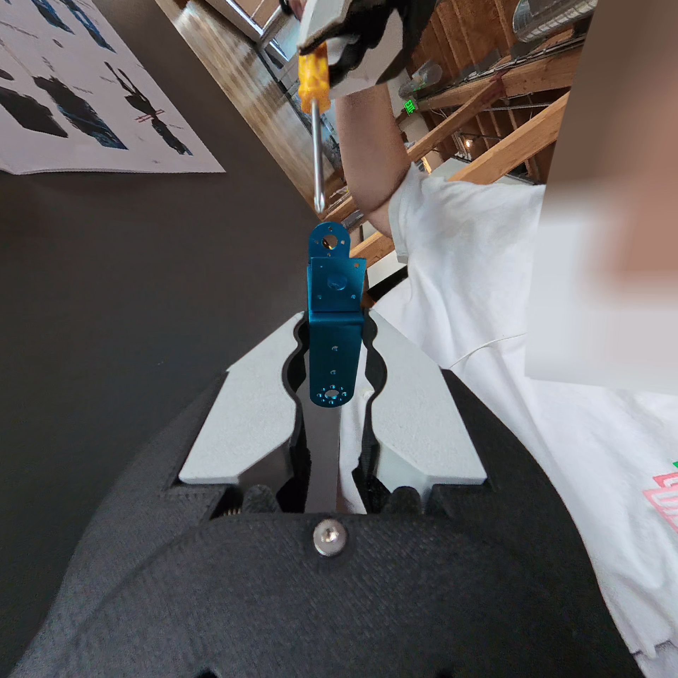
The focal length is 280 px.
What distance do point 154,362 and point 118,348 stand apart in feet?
0.054

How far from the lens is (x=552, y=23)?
2151 millimetres

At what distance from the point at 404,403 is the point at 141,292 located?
0.154 meters

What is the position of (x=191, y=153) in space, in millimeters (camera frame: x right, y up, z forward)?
(-140, 177, 272)

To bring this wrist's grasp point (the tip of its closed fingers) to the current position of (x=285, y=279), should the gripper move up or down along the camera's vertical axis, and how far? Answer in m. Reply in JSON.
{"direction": "up", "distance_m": 0.050}

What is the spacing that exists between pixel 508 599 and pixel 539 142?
8.905 feet

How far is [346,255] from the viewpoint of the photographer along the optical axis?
0.486 feet

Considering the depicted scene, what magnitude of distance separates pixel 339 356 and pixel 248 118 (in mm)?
5184

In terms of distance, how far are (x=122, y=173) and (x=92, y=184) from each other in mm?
30

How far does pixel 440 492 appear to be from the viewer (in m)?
0.061

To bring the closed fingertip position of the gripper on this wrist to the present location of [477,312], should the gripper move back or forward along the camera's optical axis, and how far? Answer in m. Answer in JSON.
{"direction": "forward", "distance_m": 0.101}

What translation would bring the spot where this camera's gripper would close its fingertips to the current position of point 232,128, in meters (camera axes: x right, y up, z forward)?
(-0.147, 0.278, 0.242)

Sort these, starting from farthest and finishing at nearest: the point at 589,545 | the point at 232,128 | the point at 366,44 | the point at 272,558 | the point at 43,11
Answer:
the point at 232,128, the point at 43,11, the point at 366,44, the point at 589,545, the point at 272,558

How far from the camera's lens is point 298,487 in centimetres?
18.0

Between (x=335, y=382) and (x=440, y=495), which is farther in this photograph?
(x=335, y=382)

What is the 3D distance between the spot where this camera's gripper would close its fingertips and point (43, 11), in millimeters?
300

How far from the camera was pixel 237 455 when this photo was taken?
68mm

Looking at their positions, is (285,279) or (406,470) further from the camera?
(285,279)

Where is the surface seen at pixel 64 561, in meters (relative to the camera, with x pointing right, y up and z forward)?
(-0.086, -0.070, 0.089)

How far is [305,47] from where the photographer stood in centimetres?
15.0

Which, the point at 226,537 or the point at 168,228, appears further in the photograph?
the point at 168,228

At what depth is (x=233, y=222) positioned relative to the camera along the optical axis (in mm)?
273

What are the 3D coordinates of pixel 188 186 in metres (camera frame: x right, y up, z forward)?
(-0.127, 0.129, 0.241)

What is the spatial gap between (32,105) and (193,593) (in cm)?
24.4

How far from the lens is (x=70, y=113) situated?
0.173 meters

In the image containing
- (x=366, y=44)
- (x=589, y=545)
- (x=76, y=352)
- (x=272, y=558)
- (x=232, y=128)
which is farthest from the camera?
(x=232, y=128)

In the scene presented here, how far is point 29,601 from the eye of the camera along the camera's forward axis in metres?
0.080
